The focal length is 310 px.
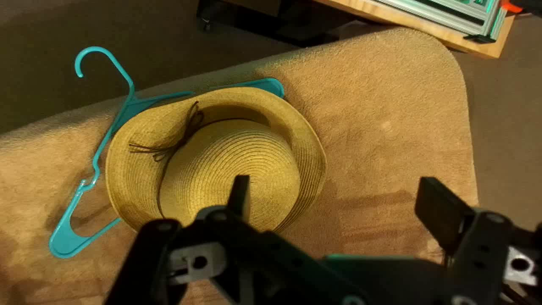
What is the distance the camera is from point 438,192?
138mm

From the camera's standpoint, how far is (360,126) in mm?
551

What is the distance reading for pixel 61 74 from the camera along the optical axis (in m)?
1.140

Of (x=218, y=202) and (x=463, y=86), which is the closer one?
(x=218, y=202)

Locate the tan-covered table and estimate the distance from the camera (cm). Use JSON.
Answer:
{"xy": [381, 127], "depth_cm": 55.9}

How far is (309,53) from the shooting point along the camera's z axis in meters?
0.509

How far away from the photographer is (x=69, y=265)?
51.4 cm

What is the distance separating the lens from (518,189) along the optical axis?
5.492 ft

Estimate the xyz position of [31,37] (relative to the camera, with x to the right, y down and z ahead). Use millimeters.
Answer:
(-857, -415, 1104)

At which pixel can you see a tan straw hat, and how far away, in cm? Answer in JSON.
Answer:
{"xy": [228, 164], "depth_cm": 37.8}

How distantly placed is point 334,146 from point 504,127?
1472mm

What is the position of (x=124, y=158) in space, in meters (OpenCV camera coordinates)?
(-0.206, 0.006, 0.430)

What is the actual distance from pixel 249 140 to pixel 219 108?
9.0 centimetres

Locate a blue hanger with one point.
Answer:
(99, 148)

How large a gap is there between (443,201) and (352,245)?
50.7cm

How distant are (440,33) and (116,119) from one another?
560 millimetres

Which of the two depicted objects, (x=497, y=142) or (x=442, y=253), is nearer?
(x=442, y=253)

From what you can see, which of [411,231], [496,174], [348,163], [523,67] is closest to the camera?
[348,163]

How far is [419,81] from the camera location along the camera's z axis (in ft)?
1.805

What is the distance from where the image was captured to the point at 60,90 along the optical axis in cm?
115.0
